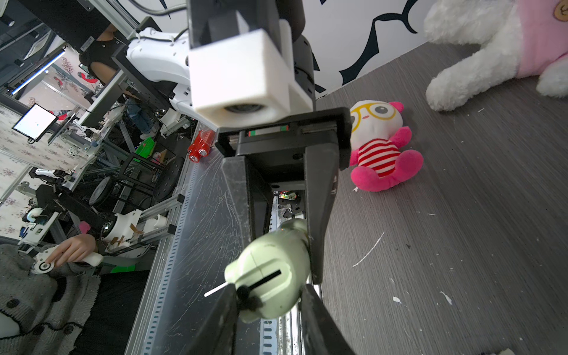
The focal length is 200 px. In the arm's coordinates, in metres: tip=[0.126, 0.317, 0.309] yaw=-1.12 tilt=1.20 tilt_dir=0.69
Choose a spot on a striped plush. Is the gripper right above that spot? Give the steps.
Striped plush: pixel (381, 147)
Going straight down, the gripper lands at: (274, 292)
Offset right in the picture ≈ 0.089 m
Offset up in the picture ≈ 0.243 m
Picture right, in the arm's axes = (cos(yaw), sin(yaw)) = (cos(-1.12), sin(-1.12)) = (0.436, -0.900)
Picture up, in the arm's axes = (-sin(yaw), cos(yaw)) = (0.900, 0.436)
Move = offset right × picture right + offset up × picture up = 0.089 × (0.436, -0.900) + 0.243 × (0.900, 0.436) = (0.258, 0.026) m
New position = tip + move = (0.126, 0.317) + (0.258, 0.026) = (0.384, 0.343) m
Distance to move = √(0.258² + 0.026²) = 0.259 m
Lined up (within 0.02 m)? 0.259 ≥ 0.02, so no
